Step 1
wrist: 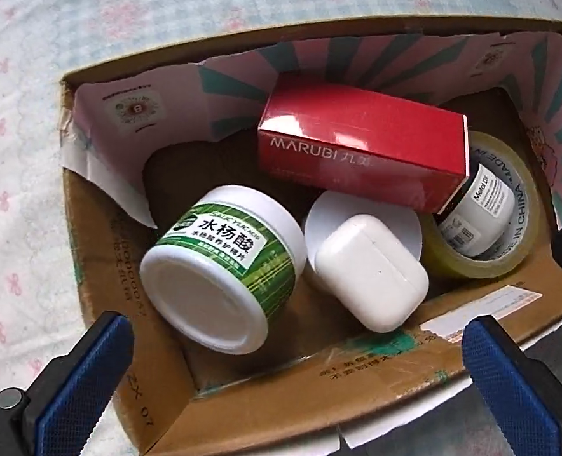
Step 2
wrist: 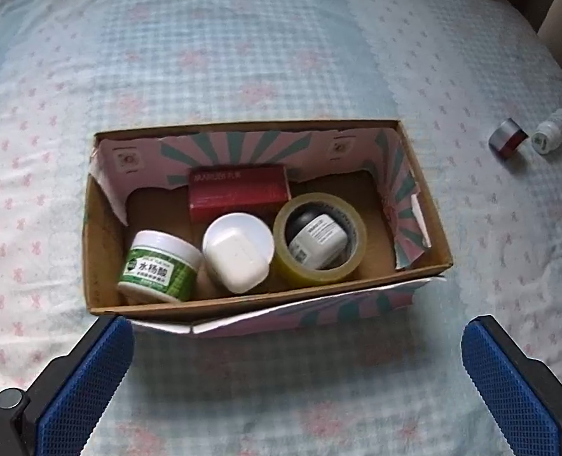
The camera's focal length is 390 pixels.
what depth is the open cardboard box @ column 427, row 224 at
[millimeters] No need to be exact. ~359 millimetres.
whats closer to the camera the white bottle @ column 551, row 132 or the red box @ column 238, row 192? The red box.
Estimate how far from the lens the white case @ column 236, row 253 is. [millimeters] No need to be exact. ~353 millimetres.
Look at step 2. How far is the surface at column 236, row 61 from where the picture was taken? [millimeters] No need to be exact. ~525 millimetres.
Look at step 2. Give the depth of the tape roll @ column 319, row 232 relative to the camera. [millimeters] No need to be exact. ~380 millimetres.
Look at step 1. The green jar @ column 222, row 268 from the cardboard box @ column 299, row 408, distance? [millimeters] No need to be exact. ~68 millimetres.
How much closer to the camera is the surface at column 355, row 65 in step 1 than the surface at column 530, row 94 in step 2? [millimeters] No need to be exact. 392 millimetres.
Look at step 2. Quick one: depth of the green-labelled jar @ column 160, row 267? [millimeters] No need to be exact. ~327 millimetres.
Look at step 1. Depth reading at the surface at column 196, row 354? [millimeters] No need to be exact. ~227 millimetres.
